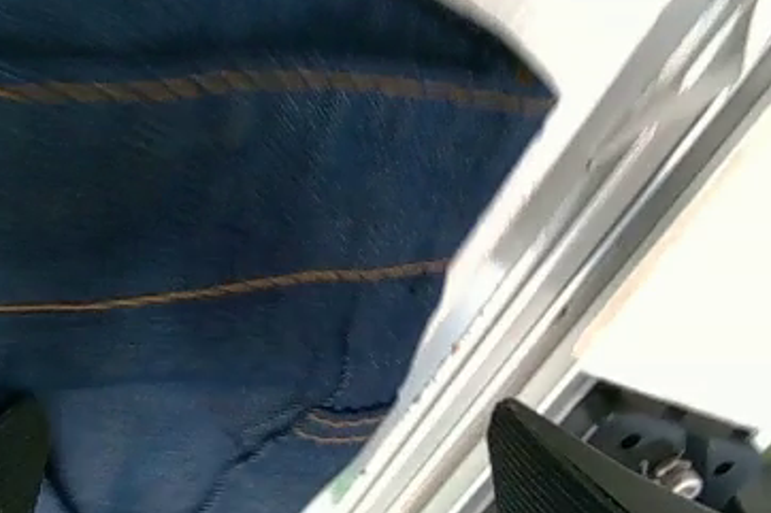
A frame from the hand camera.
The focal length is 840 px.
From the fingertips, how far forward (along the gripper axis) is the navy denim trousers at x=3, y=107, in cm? 2.7
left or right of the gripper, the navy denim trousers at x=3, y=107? left
